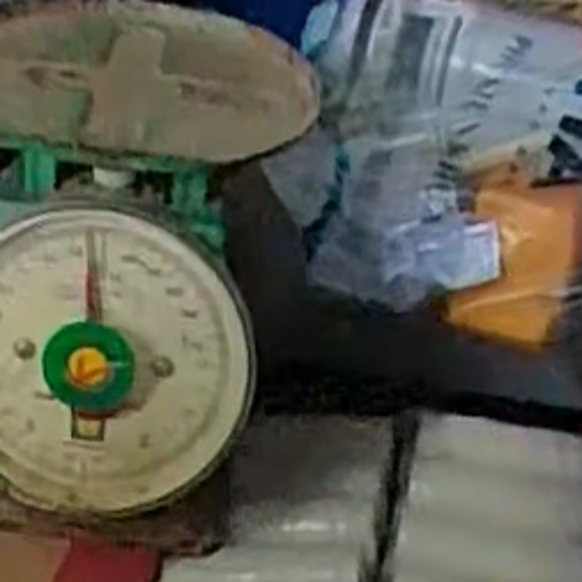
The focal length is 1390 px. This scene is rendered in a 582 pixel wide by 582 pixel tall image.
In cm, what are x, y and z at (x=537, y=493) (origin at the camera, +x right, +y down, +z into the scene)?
(12.0, 9.9, 68.7)

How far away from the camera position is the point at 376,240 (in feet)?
2.517

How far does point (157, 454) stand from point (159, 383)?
0.034m

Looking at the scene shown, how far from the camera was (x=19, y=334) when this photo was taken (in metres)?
0.600

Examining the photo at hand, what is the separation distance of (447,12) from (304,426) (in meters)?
0.272

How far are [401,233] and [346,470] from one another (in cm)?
15.0

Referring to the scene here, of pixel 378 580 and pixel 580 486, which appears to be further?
pixel 580 486

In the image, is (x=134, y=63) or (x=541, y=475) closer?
(x=134, y=63)

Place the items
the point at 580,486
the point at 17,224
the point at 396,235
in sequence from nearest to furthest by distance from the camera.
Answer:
1. the point at 17,224
2. the point at 580,486
3. the point at 396,235

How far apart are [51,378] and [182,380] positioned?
58 mm

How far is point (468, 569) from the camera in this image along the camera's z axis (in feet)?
2.068

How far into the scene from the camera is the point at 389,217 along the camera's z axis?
768 millimetres

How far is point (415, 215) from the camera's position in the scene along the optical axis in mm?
767

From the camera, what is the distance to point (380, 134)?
786 millimetres

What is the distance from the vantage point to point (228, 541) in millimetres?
629

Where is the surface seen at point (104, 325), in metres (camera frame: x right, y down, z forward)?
(-0.080, 0.015, 0.599)

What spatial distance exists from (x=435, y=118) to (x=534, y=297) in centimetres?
11.5

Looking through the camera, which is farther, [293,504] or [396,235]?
[396,235]

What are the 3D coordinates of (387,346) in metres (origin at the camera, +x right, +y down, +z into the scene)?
(0.054, 0.032, 0.796)

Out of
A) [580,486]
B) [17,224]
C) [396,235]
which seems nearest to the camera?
[17,224]

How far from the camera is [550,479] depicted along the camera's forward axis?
0.694 meters

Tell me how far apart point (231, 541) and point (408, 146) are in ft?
0.863

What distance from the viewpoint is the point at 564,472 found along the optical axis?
69.6cm
